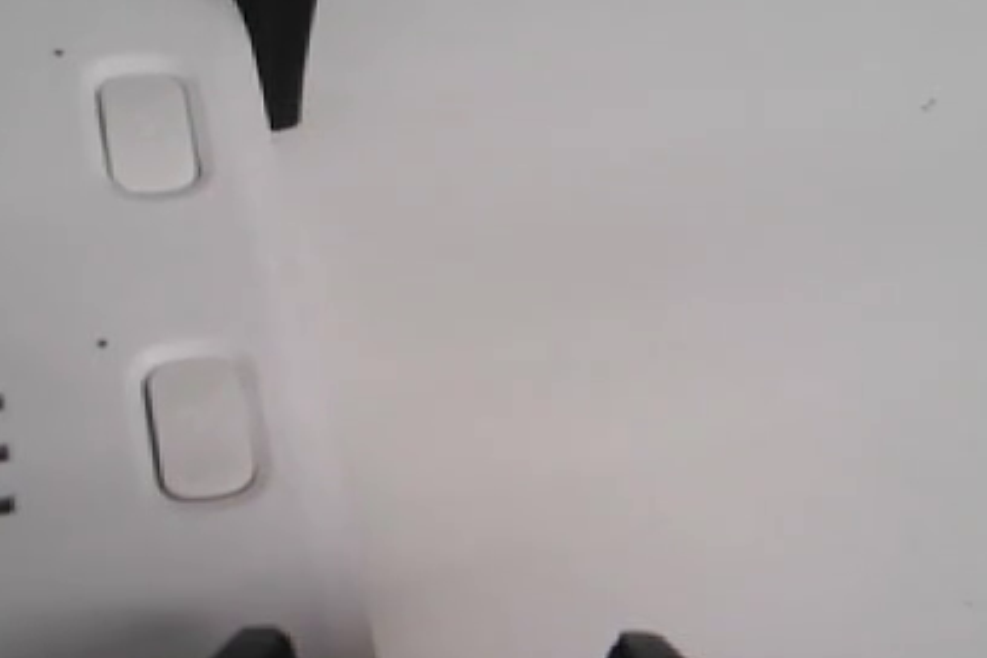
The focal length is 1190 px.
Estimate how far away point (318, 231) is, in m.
0.188
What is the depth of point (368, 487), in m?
0.175
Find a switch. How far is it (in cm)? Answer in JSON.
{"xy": [148, 127], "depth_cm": 15.7}
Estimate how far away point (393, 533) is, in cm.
17.3
